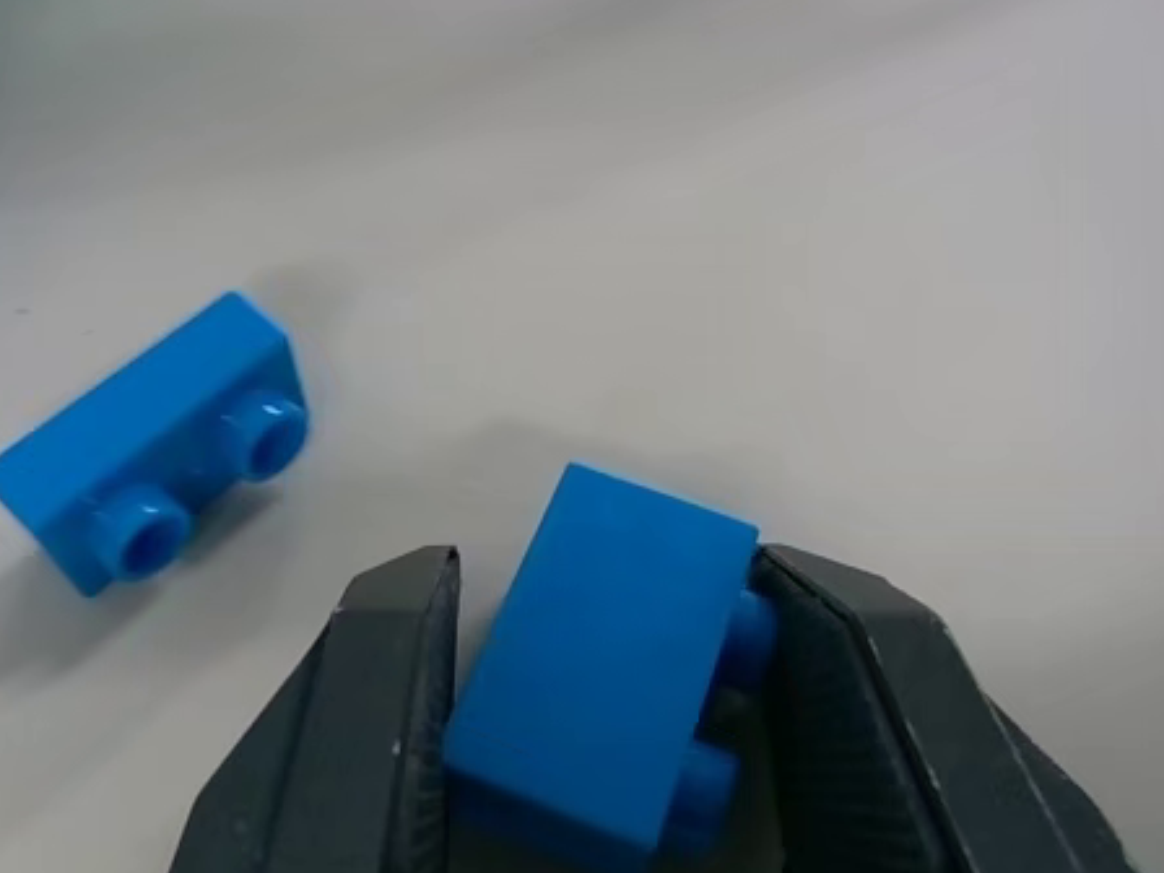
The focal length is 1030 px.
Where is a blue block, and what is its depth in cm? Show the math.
Location: (609, 663)
Edge pixels: (556, 856), (680, 500)
Span in the image = sqrt((680 - 556)^2 + (856 - 500)^2) = 377 px
Actual span: about 3.5 cm
Depth = focal length * actual span / span in the image = 1030 * 3.5 / 377 = 9.6 cm
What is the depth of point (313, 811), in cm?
6.5
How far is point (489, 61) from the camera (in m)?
0.144
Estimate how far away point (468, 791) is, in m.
0.087
